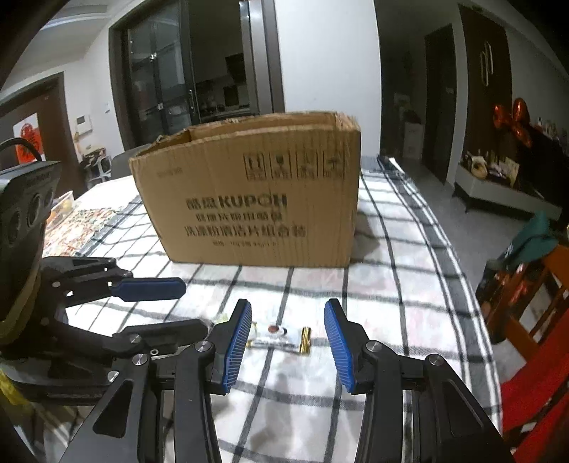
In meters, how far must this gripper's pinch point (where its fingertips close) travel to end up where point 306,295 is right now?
0.091

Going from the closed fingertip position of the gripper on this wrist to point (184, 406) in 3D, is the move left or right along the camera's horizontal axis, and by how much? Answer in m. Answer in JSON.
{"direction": "left", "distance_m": 0.032}

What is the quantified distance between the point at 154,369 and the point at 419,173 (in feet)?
10.217

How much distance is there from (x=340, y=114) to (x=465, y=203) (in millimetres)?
2309

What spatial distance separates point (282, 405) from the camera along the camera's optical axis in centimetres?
13.4

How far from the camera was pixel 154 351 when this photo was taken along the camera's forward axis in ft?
0.317

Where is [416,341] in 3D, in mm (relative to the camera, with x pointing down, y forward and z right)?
(86, 160, 116)

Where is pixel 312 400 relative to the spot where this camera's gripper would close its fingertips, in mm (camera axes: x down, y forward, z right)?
(80, 6, 17)

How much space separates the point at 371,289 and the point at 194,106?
1746 mm

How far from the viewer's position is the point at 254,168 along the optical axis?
0.174 m

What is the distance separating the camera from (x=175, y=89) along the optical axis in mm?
1235

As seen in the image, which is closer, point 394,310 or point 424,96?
point 394,310

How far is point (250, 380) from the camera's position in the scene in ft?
0.497

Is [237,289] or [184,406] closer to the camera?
[184,406]

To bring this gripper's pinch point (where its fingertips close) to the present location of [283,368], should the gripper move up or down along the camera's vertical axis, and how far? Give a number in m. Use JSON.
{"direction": "down", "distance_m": 0.063}

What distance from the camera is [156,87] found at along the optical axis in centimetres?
122.0

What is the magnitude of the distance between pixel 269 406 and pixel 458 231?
1956mm

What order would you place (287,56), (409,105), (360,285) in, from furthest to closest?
(409,105)
(287,56)
(360,285)

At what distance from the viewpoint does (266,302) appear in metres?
0.215

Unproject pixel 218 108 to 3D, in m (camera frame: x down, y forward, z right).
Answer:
(-2.439, 3.212, -1.226)

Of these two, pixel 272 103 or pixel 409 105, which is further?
pixel 409 105

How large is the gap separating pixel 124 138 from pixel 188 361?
230.6 cm

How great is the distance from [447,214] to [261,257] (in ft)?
6.778

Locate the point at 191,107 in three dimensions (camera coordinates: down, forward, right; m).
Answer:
(-1.050, 1.317, -0.736)

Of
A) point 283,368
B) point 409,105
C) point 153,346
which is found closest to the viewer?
point 153,346

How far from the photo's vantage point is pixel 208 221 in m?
0.217

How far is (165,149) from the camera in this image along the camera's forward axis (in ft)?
0.557
